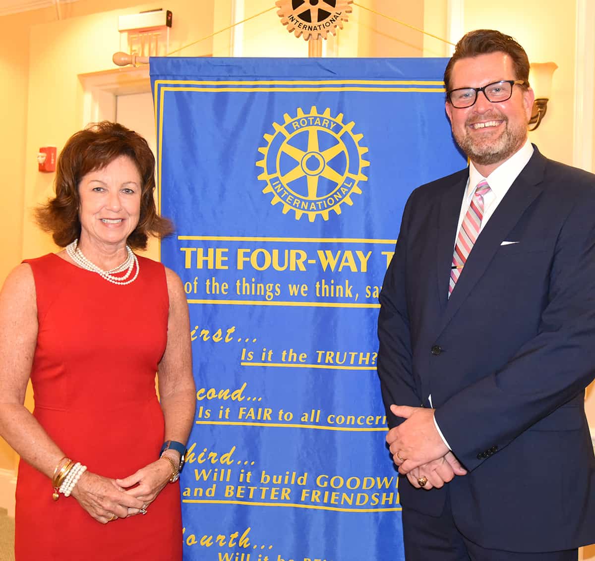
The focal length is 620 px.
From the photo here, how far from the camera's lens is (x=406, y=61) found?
2.16m

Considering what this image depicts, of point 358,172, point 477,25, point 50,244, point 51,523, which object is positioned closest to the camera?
point 51,523

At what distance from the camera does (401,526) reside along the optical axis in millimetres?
2092

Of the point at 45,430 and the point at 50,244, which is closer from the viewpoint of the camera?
the point at 45,430

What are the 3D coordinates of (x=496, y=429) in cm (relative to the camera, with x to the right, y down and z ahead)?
(48, 36, 150)

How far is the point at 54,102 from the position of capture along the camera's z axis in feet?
13.7

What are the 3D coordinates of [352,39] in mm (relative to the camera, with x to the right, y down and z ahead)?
(313, -1374, 3516)

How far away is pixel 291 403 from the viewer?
2.14 m

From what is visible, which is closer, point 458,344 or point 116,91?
point 458,344

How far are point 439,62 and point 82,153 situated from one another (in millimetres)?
1245

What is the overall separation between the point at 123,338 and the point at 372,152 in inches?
41.7

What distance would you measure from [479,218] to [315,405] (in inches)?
33.6

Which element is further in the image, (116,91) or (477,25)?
(116,91)

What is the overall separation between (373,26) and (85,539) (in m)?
3.22

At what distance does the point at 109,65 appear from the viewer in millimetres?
4020

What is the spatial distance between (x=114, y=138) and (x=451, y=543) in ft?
4.86

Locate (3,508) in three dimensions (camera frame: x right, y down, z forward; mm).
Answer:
(-2023, 1572, 4242)

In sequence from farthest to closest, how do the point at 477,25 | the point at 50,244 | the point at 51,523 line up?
1. the point at 50,244
2. the point at 477,25
3. the point at 51,523

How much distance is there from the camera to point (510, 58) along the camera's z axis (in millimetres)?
1756

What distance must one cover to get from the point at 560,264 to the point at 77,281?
1290 millimetres

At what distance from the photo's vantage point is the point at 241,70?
2.22 m

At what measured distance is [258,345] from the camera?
2.16 metres

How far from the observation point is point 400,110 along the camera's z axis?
2.16 meters
